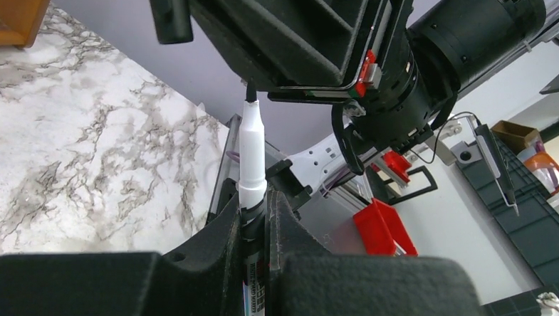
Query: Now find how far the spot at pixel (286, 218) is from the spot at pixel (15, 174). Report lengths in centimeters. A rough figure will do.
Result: approximately 36 cm
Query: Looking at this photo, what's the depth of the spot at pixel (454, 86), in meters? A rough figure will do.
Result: approximately 0.22 m
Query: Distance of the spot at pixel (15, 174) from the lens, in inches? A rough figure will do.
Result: approximately 13 in
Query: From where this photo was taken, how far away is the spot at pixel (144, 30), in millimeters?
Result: approximately 598 mm
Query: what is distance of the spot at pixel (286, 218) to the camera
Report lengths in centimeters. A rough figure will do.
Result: approximately 11 cm
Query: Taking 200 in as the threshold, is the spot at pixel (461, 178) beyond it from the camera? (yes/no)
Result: no
